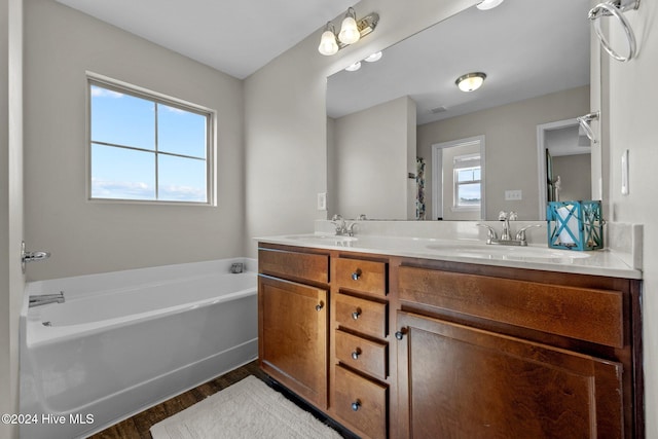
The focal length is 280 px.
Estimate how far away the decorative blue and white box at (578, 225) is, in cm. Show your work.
Edges: (546, 225), (603, 225)
Physical span ≈ 19.7 cm
Apparent span = 603 - 546 = 57 px
Depth = focal length × physical span / apparent span = 280 × 19.7 / 57 = 96.8 cm
